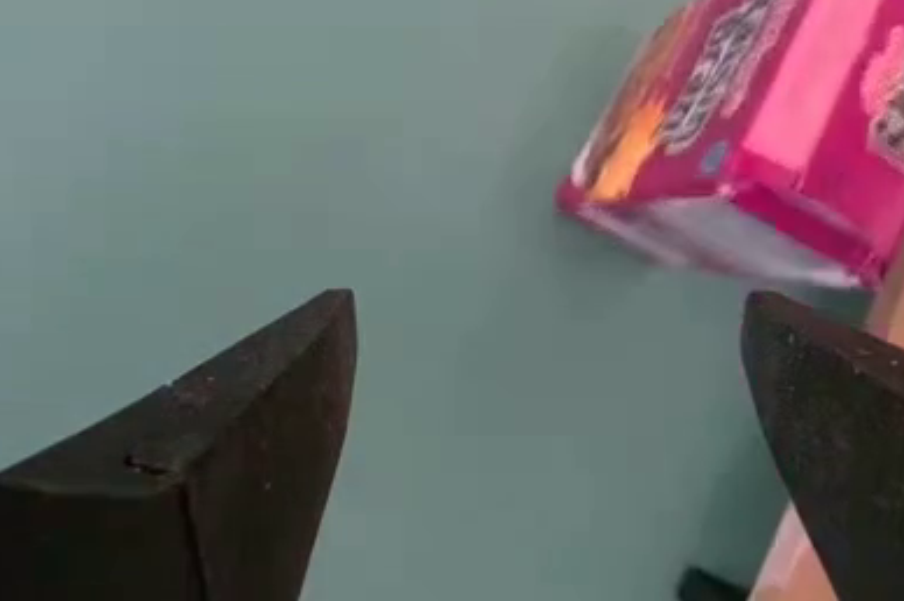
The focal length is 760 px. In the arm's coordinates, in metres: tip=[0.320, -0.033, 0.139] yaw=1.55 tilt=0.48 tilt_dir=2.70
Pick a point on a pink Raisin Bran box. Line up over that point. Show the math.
Pink Raisin Bran box: at (765, 147)
Spot straight below the gripper: (425, 288)
Gap right in the image ≈ 0.048 m
Gap up in the image ≈ 0.030 m
Image right, in the arm's axes = (cos(yaw), sin(yaw)) = (cos(1.55), sin(1.55)) = (0.021, 1.000)
Image up, in the arm's axes = (-sin(yaw), cos(yaw)) = (-1.000, 0.021)
Move = gap right · image right + gap up · image up = 0.048 · (0.021, 1.000) + 0.030 · (-1.000, 0.021) = (-0.029, 0.049) m
Goal = tip + move = (0.320, -0.033) + (-0.029, 0.049) = (0.291, 0.016) m
Distance to move = √((-0.029)² + 0.049²) = 0.057 m
Already lined up (within 0.02 m)? 0.057 ≥ 0.02, so no
